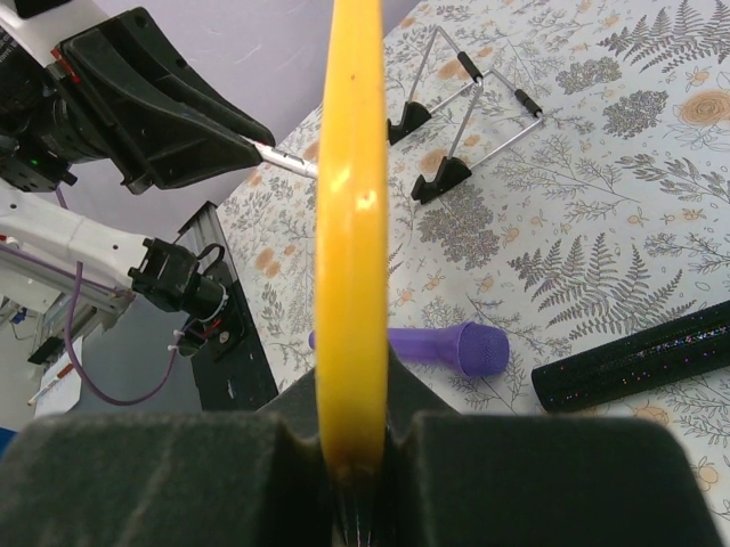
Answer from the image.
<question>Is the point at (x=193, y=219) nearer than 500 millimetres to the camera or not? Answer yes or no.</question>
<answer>No.</answer>
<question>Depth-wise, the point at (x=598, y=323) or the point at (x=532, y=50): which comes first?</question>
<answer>point at (x=598, y=323)</answer>
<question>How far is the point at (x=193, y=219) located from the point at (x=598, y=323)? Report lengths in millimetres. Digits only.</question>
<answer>805</answer>
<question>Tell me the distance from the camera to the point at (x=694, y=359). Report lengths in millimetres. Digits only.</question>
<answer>293</answer>
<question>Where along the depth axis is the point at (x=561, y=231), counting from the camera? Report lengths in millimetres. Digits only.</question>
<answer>429</answer>
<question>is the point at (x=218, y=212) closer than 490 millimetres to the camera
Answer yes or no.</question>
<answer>No.</answer>
